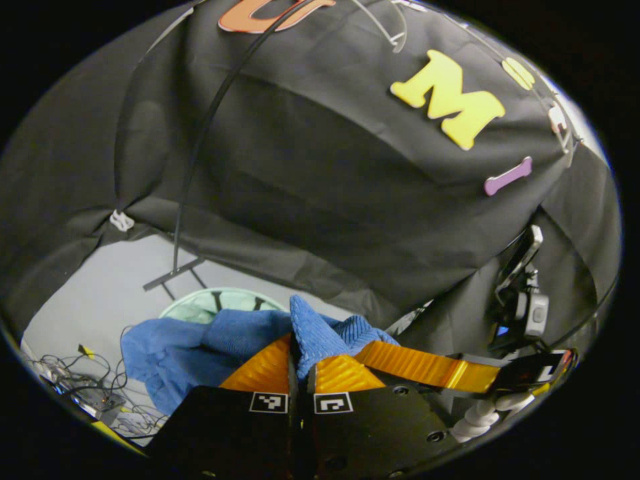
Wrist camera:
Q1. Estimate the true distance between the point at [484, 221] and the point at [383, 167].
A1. 0.46 m

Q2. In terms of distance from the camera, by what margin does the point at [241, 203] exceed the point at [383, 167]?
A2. 0.13 m

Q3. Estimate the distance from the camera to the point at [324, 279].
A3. 0.97 m

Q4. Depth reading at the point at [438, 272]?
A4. 0.83 m

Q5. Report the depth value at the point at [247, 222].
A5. 0.77 m

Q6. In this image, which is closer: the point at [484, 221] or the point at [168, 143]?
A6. the point at [168, 143]

